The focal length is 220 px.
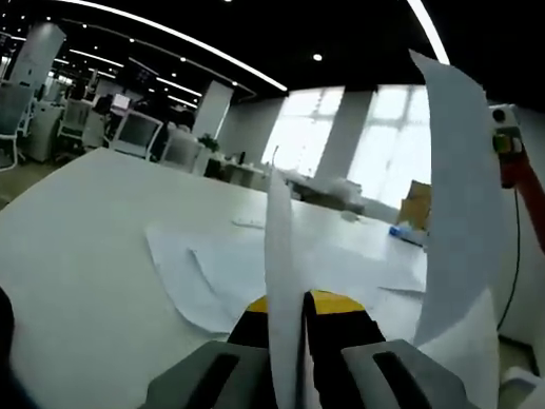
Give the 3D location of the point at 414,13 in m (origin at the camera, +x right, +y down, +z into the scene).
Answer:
(1.135, -1.591, 1.023)

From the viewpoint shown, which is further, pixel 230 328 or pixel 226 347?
pixel 230 328

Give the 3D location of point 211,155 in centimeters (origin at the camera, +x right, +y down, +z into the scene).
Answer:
(-94.2, -72.6, 323.7)

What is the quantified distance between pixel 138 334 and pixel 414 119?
127.90 inches

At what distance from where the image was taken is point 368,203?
2778 mm

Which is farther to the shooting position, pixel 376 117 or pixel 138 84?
pixel 376 117

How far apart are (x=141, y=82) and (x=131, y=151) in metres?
1.136

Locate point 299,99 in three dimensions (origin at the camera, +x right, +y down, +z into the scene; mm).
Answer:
(553, -2248, 4371)

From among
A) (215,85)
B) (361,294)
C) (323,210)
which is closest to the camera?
(361,294)

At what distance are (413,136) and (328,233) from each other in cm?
249.9

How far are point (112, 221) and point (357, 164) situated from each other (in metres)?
3.170

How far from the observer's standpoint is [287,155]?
427.4 cm

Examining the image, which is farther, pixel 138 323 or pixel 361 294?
pixel 361 294

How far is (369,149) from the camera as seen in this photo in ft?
9.506

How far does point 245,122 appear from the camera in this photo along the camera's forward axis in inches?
235.72

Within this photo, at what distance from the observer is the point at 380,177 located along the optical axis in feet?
8.879

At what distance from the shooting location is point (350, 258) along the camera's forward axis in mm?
526

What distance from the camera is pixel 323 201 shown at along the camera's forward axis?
2.897 m

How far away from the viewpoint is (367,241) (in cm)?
80.6

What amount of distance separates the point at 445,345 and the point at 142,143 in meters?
2.391

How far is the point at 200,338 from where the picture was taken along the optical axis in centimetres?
15.8

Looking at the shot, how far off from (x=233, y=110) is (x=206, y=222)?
7.008 meters

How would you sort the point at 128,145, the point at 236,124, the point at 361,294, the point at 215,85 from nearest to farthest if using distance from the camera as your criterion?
the point at 361,294 → the point at 128,145 → the point at 215,85 → the point at 236,124
